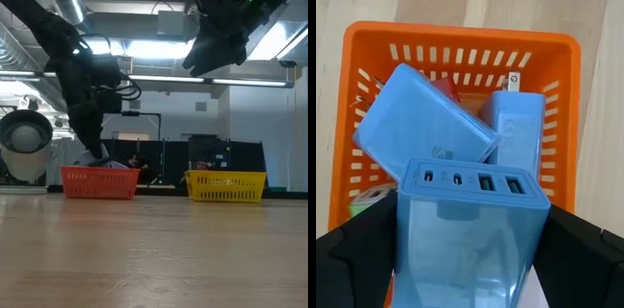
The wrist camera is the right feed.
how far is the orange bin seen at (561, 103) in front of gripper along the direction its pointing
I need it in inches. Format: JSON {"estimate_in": 1.7}
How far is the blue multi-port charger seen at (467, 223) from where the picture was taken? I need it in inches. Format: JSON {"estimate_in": 3.2}
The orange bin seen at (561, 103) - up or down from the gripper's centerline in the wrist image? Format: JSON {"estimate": "up"}
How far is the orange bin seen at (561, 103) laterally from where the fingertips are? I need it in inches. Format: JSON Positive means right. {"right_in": 2.1}
